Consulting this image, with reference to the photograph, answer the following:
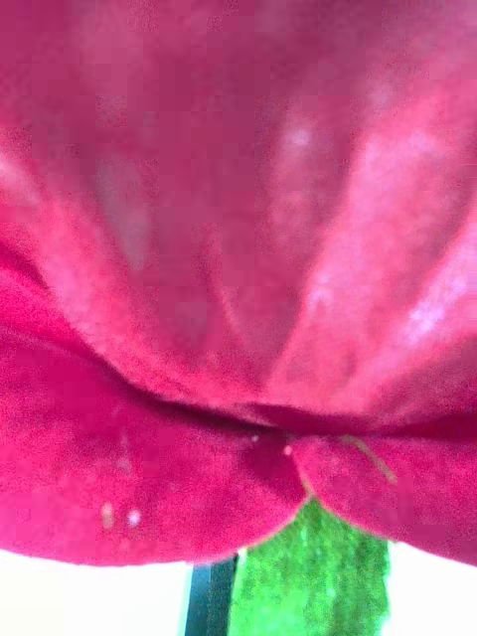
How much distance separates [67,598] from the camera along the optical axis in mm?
322

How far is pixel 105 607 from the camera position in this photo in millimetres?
327

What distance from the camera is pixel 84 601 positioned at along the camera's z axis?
0.324m
